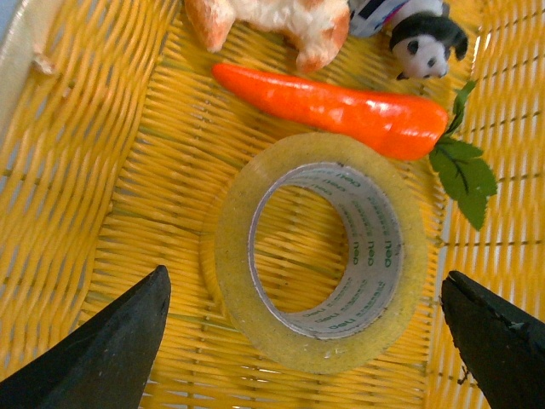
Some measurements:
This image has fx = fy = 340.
Should the yellow basket at x=84, y=170 go left or right if it is to be horizontally centred in this photo? Answer in JSON. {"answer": "right"}
Is the tape at x=228, y=255 currently left of the gripper? Answer in JSON. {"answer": true}
Answer up or down. In the frame, which way is the tape at x=228, y=255 from the yellow basket at x=84, y=170? Answer in JSON. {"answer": "down"}
Will moving the gripper forward by 10 millimeters overshoot the tape at x=228, y=255 at the fingertips? Answer in JSON. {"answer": false}
